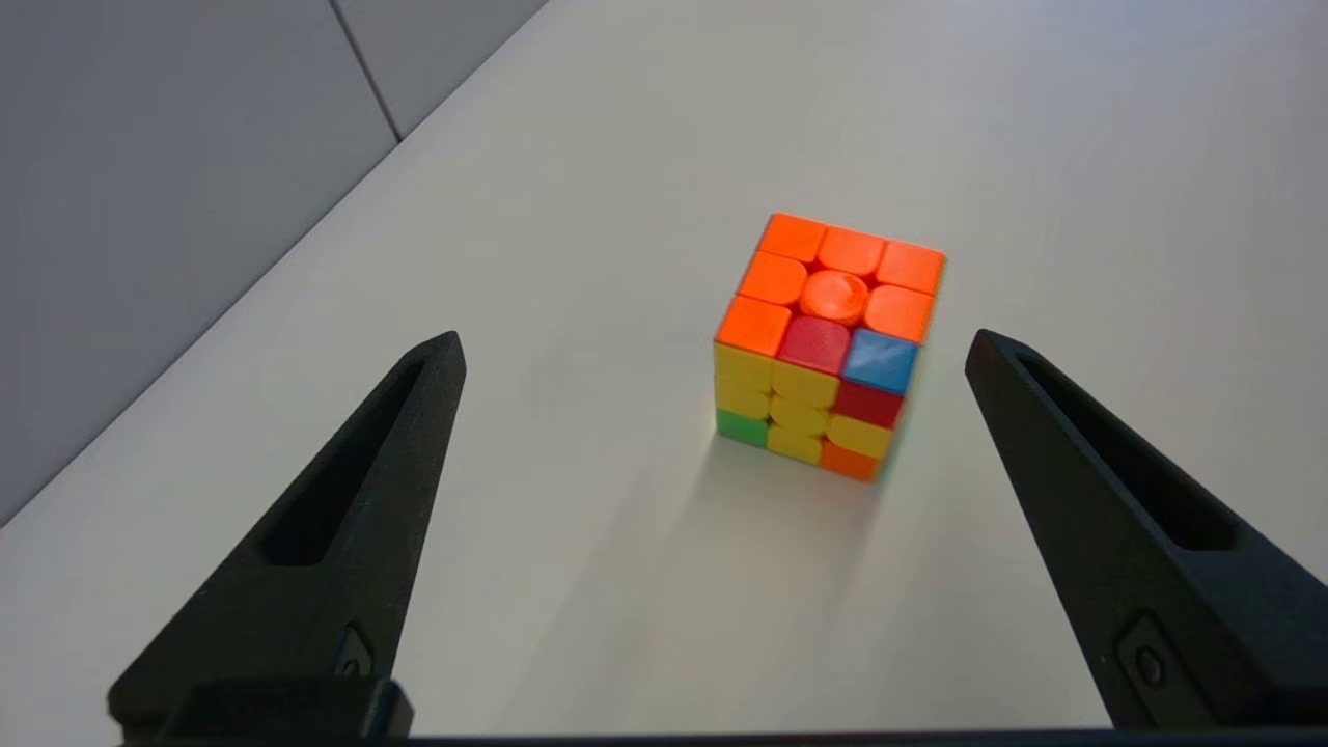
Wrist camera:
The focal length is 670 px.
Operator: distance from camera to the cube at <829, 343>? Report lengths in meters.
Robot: 0.189 meters
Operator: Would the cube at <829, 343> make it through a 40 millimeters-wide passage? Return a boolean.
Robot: false
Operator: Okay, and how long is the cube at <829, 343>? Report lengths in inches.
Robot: 3.0 inches
